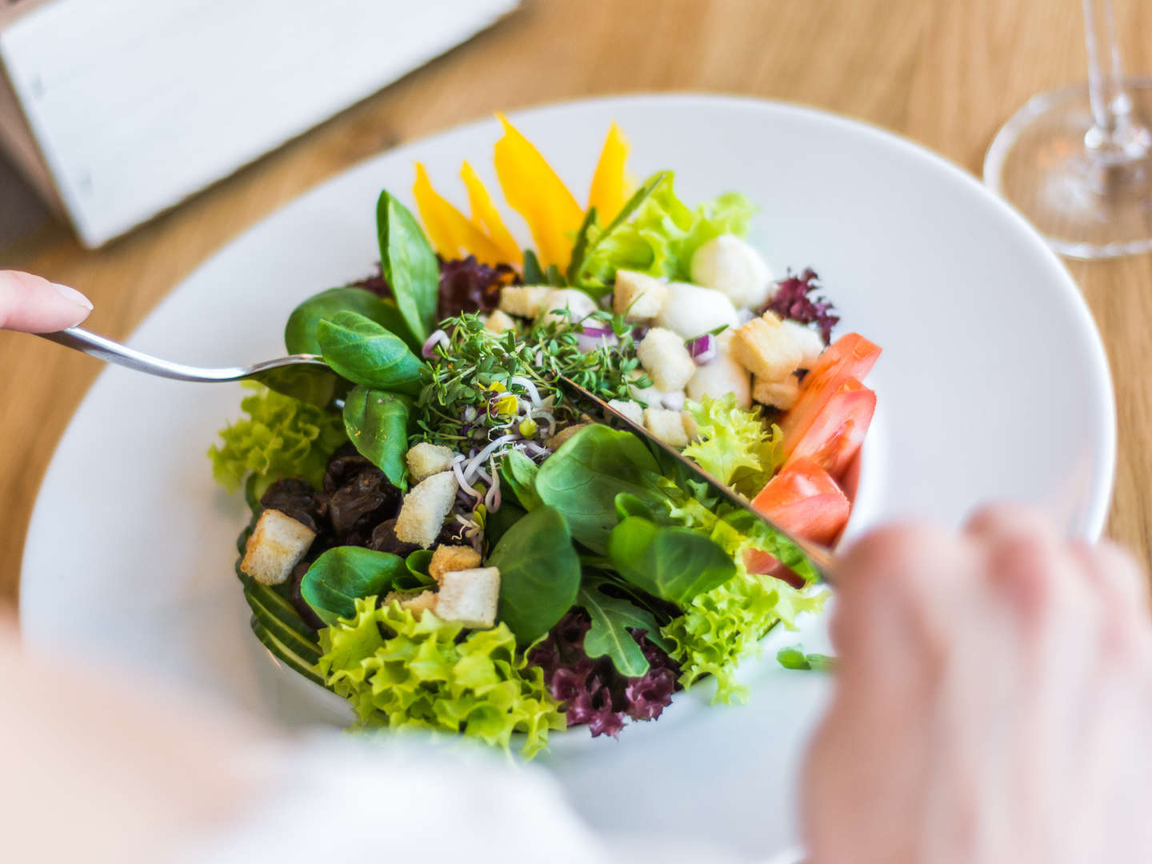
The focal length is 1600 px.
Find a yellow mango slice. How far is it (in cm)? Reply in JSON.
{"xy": [537, 196], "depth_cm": 50.1}
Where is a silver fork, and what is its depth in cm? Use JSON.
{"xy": [267, 374], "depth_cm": 47.4}
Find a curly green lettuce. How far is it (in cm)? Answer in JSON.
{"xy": [436, 678], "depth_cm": 40.1}
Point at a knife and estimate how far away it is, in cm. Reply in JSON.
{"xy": [697, 473], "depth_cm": 41.1}
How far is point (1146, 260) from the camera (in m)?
0.522
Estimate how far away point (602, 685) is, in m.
0.414
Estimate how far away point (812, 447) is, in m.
0.433
